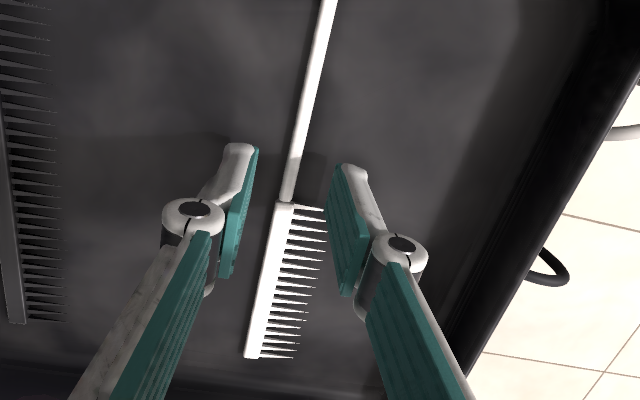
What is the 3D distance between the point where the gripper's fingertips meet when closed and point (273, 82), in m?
0.050

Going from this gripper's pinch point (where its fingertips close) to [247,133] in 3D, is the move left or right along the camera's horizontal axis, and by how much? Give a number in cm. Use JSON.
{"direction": "left", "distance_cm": 2.1}

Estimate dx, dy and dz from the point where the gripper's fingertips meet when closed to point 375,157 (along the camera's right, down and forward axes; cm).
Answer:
(3.6, -1.9, 2.8)

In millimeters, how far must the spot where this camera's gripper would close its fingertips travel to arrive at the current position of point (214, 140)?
48

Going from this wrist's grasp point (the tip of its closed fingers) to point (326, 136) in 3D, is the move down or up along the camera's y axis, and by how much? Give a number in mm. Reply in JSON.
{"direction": "up", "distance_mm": 28}

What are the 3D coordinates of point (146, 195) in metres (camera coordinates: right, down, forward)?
(-0.079, -0.002, 0.202)

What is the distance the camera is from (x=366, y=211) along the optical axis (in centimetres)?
14.8

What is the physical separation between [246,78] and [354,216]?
0.254 ft

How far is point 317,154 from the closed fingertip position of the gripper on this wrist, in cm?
3.4

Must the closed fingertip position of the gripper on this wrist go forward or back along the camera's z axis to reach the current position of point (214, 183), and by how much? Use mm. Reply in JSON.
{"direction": "back", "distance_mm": 28}

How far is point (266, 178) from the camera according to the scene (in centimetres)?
20.2

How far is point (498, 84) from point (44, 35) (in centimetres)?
18.2

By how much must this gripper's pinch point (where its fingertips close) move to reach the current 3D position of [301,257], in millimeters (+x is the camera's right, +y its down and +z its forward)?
(2, 28, 47)

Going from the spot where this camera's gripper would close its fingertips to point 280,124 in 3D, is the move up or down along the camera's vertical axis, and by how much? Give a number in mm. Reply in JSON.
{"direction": "up", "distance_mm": 32}

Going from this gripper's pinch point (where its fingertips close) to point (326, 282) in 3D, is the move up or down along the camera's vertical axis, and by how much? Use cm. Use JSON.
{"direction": "down", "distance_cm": 4.3}

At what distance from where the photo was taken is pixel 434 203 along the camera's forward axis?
8.40 inches

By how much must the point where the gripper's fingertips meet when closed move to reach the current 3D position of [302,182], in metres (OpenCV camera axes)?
(0.003, -0.008, 0.032)

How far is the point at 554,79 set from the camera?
0.619 feet

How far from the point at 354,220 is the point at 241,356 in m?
0.145

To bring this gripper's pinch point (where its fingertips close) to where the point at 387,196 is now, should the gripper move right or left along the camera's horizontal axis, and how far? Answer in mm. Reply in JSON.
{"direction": "right", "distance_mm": 42}
